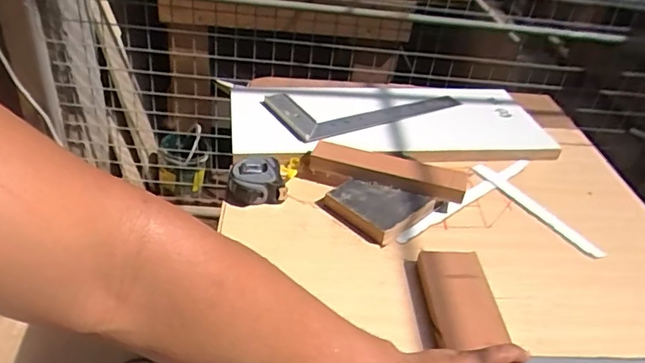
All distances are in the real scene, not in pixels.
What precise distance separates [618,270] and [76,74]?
5.318 feet

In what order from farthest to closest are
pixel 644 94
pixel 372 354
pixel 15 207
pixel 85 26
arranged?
1. pixel 85 26
2. pixel 644 94
3. pixel 372 354
4. pixel 15 207

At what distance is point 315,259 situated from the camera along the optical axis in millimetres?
593

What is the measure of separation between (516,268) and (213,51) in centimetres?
132.0

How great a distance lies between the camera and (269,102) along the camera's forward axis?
0.841 metres

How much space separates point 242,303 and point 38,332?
1.301 metres

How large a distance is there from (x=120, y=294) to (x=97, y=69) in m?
1.580

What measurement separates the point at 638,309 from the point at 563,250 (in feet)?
0.328

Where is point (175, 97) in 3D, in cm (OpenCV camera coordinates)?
(-45.5, -25.9, 157.6)

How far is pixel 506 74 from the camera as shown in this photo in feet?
4.683

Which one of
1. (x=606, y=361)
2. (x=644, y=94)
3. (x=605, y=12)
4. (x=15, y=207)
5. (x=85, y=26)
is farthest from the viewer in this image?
(x=85, y=26)

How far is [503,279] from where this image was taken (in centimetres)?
56.7

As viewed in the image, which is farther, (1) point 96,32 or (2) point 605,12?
(1) point 96,32

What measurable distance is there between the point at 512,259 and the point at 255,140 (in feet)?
1.748

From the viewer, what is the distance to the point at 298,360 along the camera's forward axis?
0.344 meters

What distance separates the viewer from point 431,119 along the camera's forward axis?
0.842 m

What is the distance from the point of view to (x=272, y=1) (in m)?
1.418

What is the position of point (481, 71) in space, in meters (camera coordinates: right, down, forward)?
(0.448, -0.309, 1.436)

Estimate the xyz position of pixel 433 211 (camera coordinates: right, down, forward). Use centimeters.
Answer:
(14.2, 3.9, 65.0)

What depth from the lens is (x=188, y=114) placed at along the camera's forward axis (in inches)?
63.85

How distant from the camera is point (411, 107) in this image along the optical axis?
0.868m

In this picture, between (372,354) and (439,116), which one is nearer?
(372,354)
